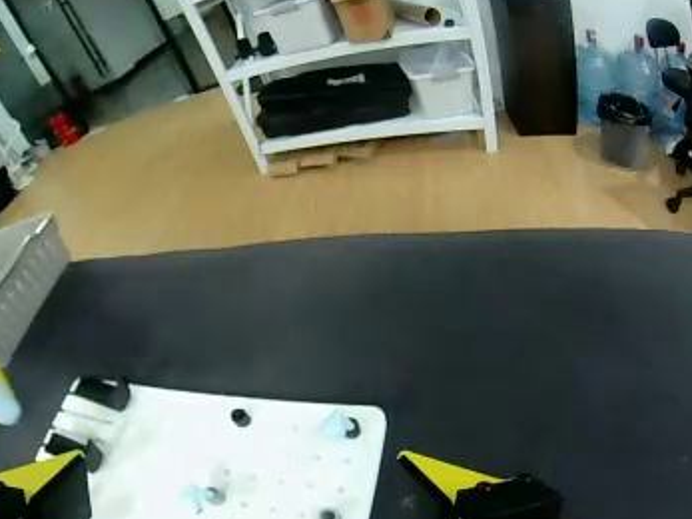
Between the spot at (132, 160) and the spot at (182, 176), how far is it? (Unit: feet)

~2.6 ft

What is the depth value of the spot at (182, 176)? (Unit: feet)

~7.7 ft

Is the distance from the camera to the spot at (563, 44) greater than the distance to the spot at (284, 326)?

yes

I'm trying to figure out if the spot at (132, 160) or the spot at (214, 340) is closer to the camera. Which?

the spot at (214, 340)

What is the Euclidean distance between the spot at (116, 6) and the spot at (174, 192)? (Unit: feet)

~7.3 ft

